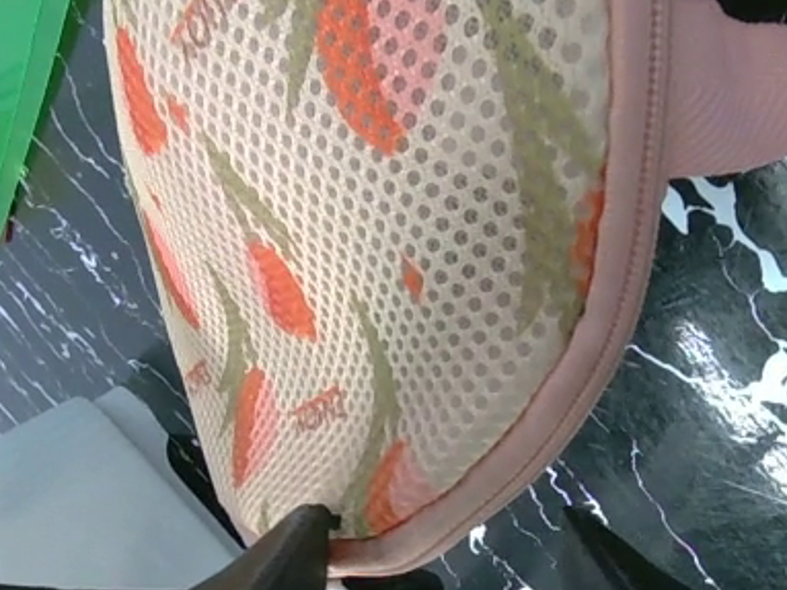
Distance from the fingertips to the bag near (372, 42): 8.1 cm.
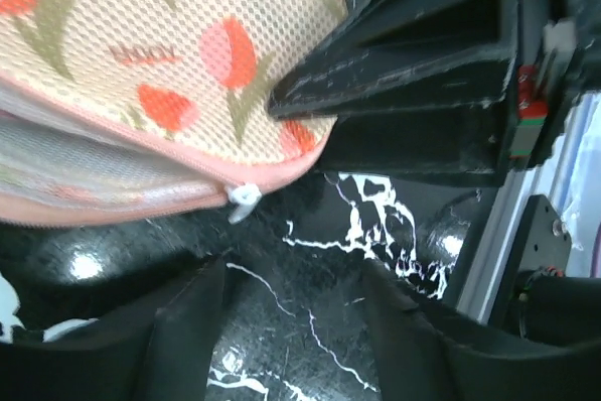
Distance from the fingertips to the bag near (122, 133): 7.7 cm.
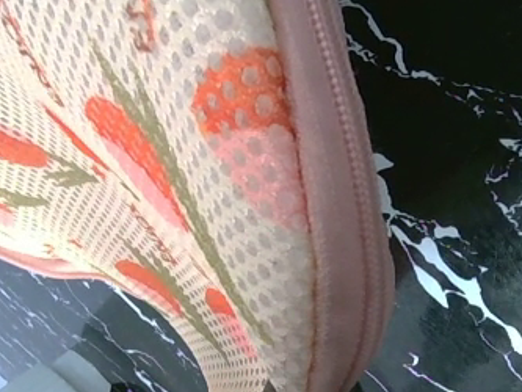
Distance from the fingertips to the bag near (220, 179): 6.4 cm.
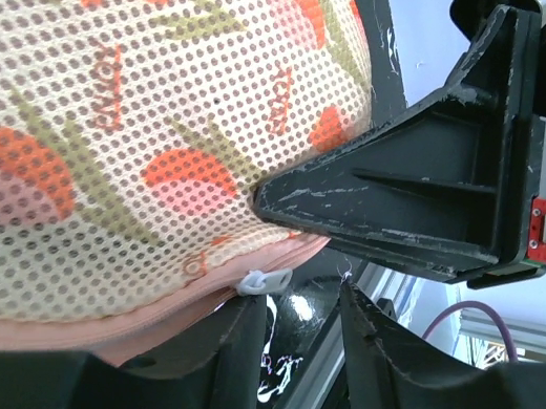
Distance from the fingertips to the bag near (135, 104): 8.1 cm.
